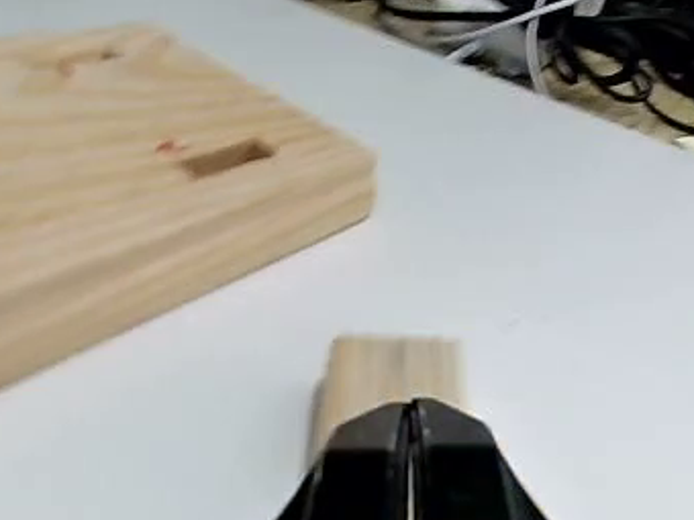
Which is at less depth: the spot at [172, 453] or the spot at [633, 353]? the spot at [172, 453]
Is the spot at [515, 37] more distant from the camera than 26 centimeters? yes
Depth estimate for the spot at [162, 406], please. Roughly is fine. 16 centimeters
